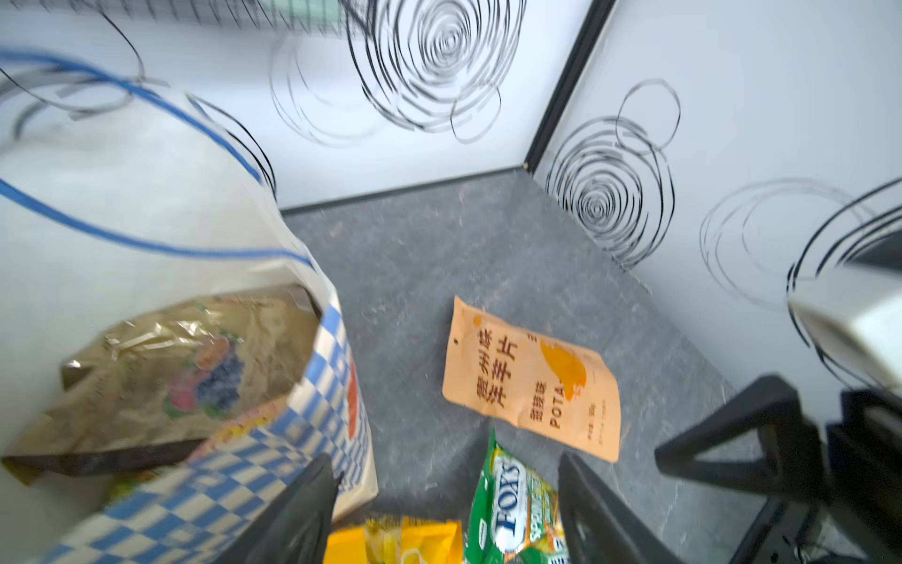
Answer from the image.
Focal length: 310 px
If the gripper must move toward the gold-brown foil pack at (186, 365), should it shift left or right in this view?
left
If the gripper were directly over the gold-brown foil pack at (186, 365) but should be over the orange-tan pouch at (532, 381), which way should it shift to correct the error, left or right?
right
